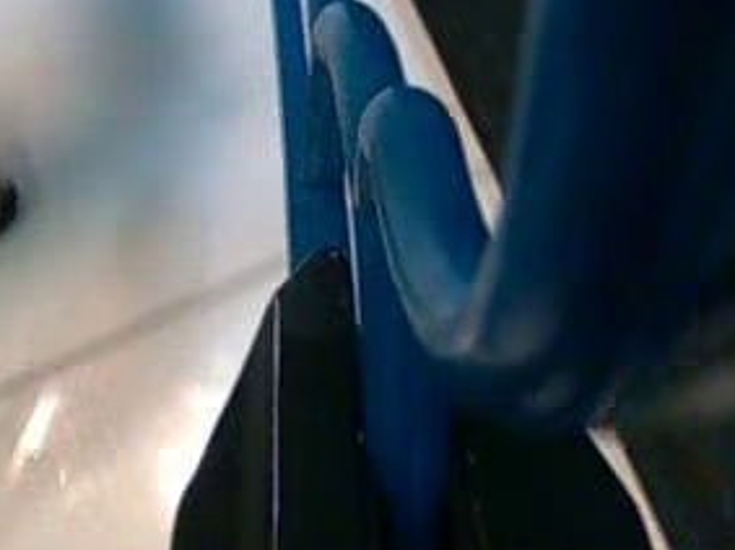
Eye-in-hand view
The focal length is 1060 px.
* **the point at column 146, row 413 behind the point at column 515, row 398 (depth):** 24.9 inches
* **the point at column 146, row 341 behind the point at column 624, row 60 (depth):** 25.0 inches
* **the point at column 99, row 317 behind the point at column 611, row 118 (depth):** 24.7 inches
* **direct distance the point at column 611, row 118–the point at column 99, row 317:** 25.9 inches
